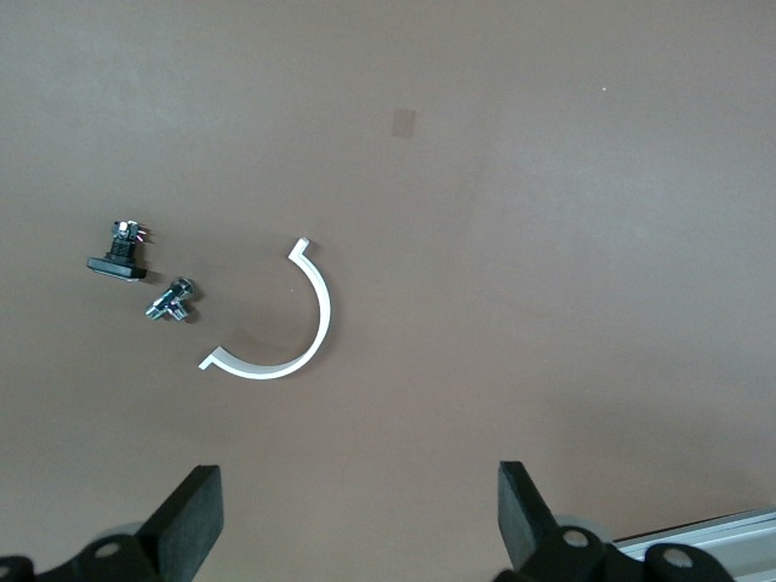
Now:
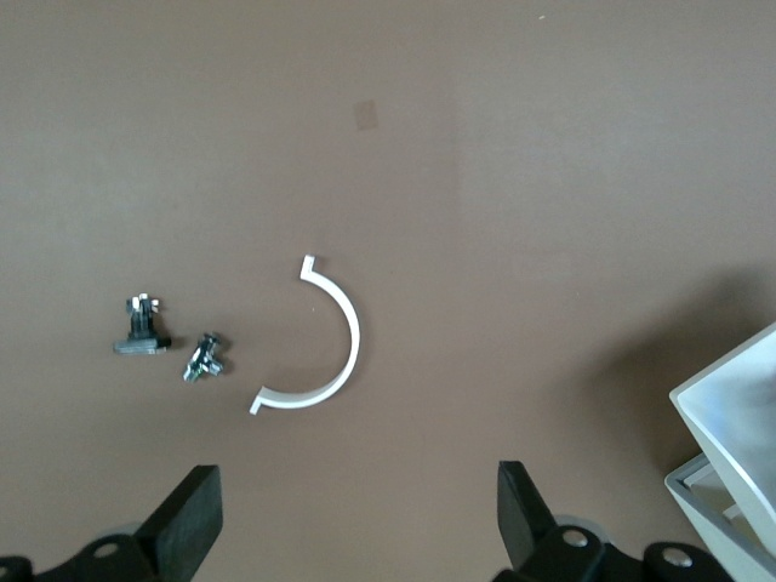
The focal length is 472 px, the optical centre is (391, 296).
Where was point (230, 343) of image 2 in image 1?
[202, 295]
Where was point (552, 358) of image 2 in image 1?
[500, 412]
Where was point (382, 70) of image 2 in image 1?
[434, 86]
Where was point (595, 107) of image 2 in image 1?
[624, 192]
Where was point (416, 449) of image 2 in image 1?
[345, 452]
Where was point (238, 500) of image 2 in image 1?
[161, 443]
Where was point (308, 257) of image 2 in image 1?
[302, 240]
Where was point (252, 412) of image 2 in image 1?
[201, 368]
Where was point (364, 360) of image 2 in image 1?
[323, 354]
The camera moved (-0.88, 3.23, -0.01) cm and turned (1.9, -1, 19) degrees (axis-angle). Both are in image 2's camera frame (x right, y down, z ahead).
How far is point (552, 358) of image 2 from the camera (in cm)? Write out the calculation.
Same point in image 1: (500, 412)
Lens distortion: small
With the camera's turn undone = (500, 412) rotated by (-1.9, 1, -19) degrees = (544, 385)
Disparity in y = 385 - 358 = 27 px
Pixels from centre = 385 - 296 = 89 px
Depth = (focal length · move down - pixels from centre · move ahead) / disparity = (472 · 3.23 - 89 · (-0.01)) / 27 = (1524.56 - (-0.89)) / 27 = 1525.45 / 27 = 56.5 cm
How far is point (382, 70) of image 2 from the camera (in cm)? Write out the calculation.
Same point in image 1: (434, 86)
Lens distortion: small
With the camera's turn undone = (434, 86) rotated by (-1.9, 1, -19) degrees = (374, 100)
Disparity in y = 100 - 70 = 30 px
Pixels from centre = 100 - 296 = -196 px
Depth = (focal length · move down - pixels from centre · move ahead) / disparity = (472 · 3.23 - (-196) · (-0.01)) / 30 = (1524.56 - 1.96) / 30 = 1522.6 / 30 = 50.8 cm
